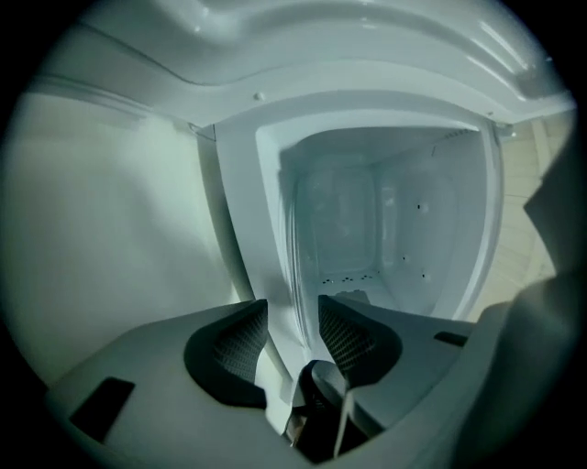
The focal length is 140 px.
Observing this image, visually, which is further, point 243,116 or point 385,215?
point 385,215

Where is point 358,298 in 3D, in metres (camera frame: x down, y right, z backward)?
(0.144, 0.139, -0.276)

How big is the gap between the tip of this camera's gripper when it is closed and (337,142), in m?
0.19

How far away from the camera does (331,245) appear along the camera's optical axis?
12.93 inches

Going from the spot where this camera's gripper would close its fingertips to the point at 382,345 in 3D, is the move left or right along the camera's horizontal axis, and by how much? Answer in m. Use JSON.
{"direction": "right", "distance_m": 0.027}

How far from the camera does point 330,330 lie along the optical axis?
0.08m

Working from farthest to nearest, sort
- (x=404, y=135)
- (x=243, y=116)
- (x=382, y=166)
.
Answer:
(x=382, y=166)
(x=404, y=135)
(x=243, y=116)

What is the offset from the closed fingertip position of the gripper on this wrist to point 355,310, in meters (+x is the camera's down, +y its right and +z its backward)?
(-0.009, 0.026, 0.041)

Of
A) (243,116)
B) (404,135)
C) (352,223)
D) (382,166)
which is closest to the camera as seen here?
(243,116)

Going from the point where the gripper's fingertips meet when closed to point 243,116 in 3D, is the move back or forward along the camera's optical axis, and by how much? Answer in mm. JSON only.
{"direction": "back", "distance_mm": 52}

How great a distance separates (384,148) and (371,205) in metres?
0.15

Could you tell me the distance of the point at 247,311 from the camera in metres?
0.07

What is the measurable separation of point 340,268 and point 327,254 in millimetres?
55

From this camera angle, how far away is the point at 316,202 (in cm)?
30.3

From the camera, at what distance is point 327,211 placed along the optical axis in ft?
1.00

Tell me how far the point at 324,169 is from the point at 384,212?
0.16 meters

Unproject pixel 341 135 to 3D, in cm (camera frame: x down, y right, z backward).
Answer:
(-11.4, 5.3, -13.6)

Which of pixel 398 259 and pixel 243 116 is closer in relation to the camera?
pixel 243 116

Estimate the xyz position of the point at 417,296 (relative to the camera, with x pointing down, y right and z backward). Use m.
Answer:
(0.111, 0.215, -0.184)

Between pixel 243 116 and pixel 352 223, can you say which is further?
pixel 352 223

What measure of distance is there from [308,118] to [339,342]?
0.427 ft

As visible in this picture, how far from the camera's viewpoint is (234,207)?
7.6 centimetres

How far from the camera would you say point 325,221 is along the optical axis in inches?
12.35

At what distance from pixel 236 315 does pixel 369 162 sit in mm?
310

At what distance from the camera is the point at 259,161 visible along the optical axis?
0.222 ft

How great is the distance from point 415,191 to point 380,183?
0.294 ft

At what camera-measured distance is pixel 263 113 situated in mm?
57
